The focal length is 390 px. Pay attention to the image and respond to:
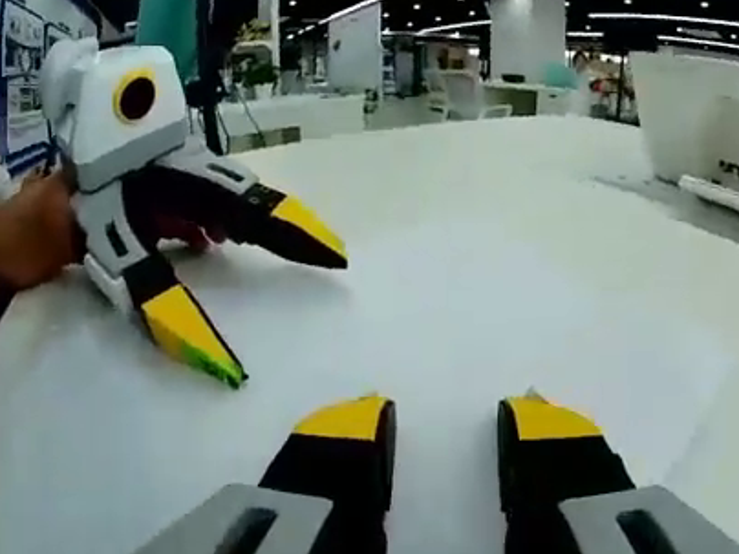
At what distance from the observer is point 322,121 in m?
1.975

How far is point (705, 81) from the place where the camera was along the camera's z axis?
21.5cm

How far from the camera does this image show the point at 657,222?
24.6 cm

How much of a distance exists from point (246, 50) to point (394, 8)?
2.872m

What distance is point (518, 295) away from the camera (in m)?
0.185

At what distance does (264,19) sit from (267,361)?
3.813m

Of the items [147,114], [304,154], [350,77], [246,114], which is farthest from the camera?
[350,77]

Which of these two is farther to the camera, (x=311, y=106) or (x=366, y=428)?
(x=311, y=106)

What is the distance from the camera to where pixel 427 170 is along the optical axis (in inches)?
16.34

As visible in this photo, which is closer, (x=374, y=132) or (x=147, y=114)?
(x=147, y=114)

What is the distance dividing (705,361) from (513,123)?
0.755 metres

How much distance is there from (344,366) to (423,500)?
0.067m

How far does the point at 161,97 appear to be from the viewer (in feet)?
0.566

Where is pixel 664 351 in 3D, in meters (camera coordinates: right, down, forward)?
(0.124, 0.038, 0.129)

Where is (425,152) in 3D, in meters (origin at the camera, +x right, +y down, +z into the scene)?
(0.074, -0.172, 0.510)

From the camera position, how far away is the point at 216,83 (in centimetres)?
82.3

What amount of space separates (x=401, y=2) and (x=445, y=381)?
5.906m

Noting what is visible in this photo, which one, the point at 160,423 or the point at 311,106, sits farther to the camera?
the point at 311,106

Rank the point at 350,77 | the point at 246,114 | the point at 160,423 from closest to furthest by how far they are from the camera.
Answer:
1. the point at 160,423
2. the point at 246,114
3. the point at 350,77

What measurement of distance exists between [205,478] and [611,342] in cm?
16.8

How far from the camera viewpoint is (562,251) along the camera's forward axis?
0.731ft

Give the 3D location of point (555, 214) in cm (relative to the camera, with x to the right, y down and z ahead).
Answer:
(14.7, -4.8, 27.8)

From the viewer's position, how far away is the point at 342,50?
2.556 meters
